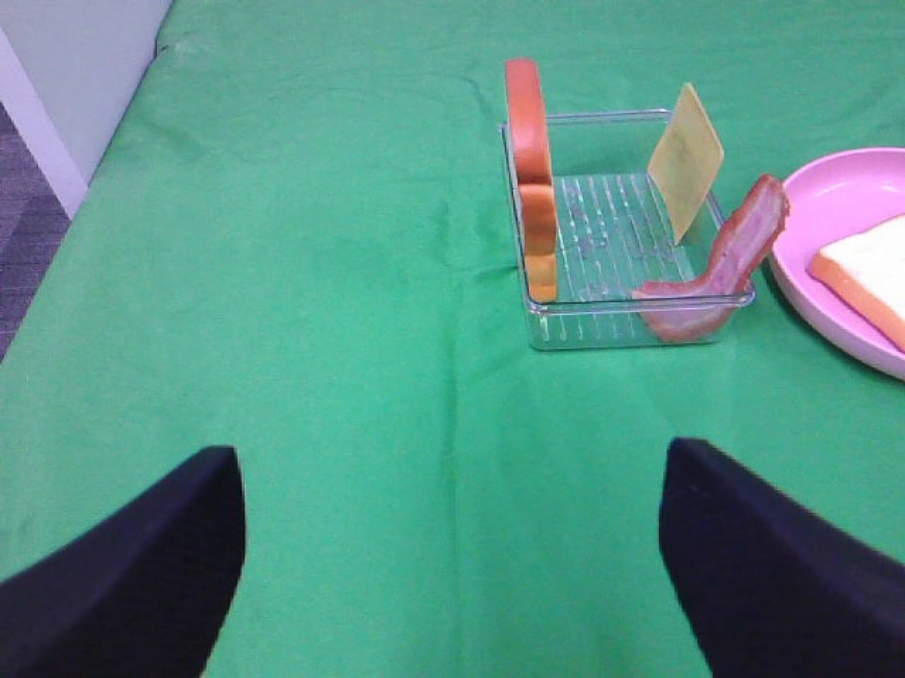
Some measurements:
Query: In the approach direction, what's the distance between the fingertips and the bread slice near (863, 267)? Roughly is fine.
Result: About 32 cm
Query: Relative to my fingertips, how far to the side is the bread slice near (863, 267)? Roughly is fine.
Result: Right: 27 cm
